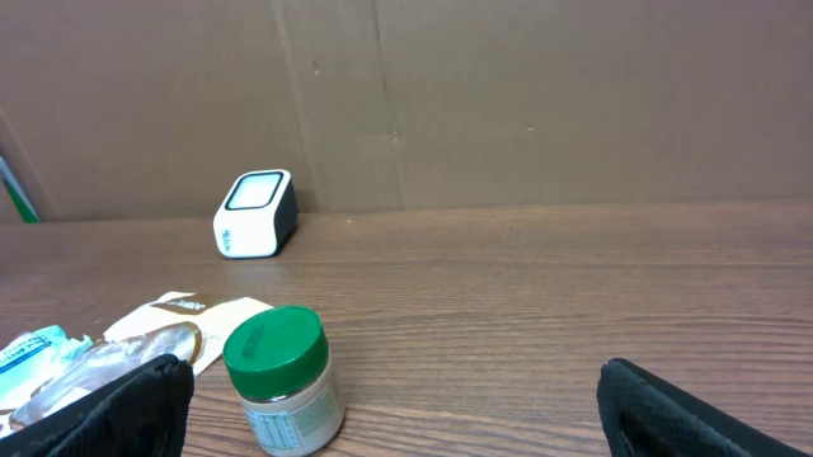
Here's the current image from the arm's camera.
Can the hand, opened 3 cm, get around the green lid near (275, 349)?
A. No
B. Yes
A. No
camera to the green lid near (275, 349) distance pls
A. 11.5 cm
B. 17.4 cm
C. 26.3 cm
C. 26.3 cm
